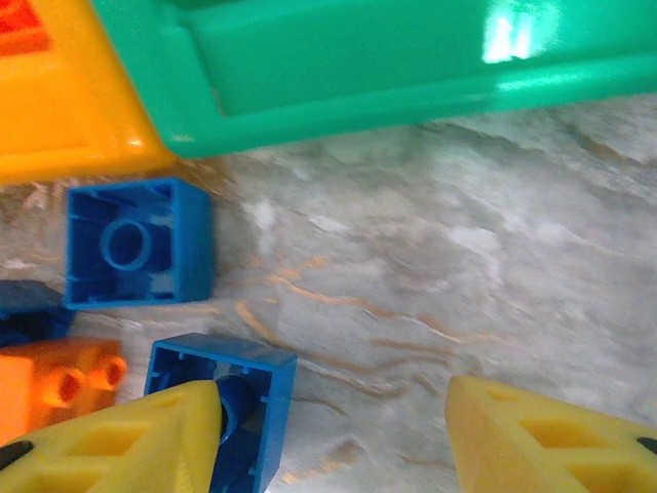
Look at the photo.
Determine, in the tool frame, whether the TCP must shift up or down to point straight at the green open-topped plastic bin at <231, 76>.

up

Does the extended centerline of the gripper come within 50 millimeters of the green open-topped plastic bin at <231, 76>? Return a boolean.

false

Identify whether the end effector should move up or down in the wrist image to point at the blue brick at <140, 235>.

up

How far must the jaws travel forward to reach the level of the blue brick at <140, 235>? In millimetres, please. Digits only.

28

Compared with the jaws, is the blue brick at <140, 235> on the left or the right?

left

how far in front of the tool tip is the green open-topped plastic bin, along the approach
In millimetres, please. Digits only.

15

